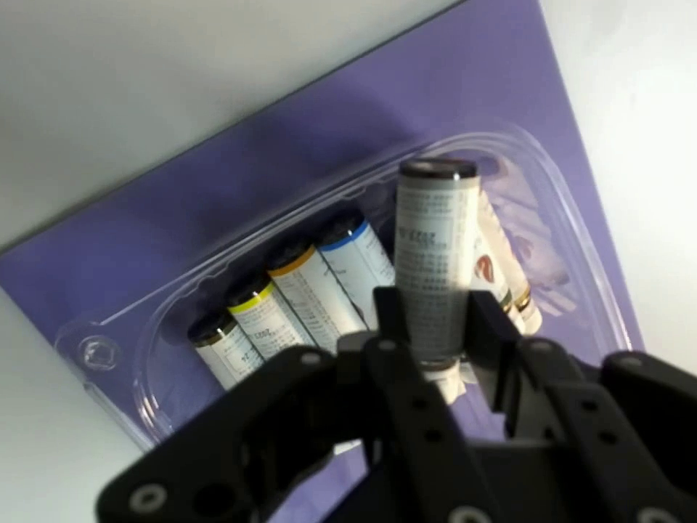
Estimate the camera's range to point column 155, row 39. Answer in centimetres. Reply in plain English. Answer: It's about 20.4 centimeters away.
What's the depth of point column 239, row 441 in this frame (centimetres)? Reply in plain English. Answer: The camera is 9.3 centimeters from point column 239, row 441.
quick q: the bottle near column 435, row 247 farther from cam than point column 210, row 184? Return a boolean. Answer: false
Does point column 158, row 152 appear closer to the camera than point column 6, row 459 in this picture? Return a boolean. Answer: true
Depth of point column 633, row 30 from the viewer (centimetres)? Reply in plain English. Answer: That's 21.7 centimeters.
